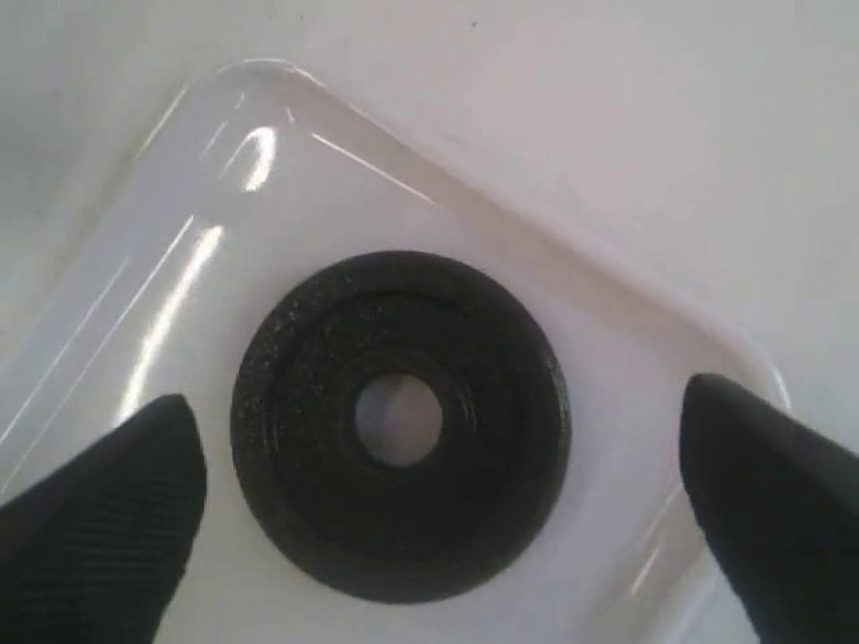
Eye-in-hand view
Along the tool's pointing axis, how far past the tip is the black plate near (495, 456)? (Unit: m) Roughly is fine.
The black plate near (495, 456) is 0.05 m ahead.
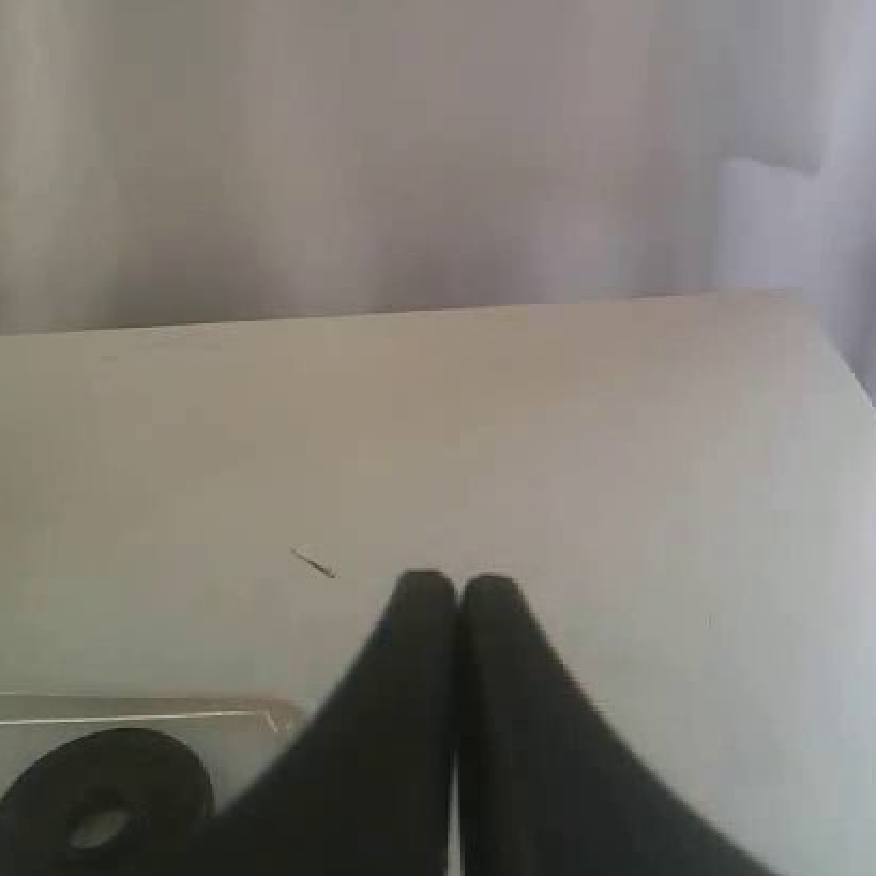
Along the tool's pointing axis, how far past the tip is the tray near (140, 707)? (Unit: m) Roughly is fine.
The tray near (140, 707) is 0.31 m ahead.
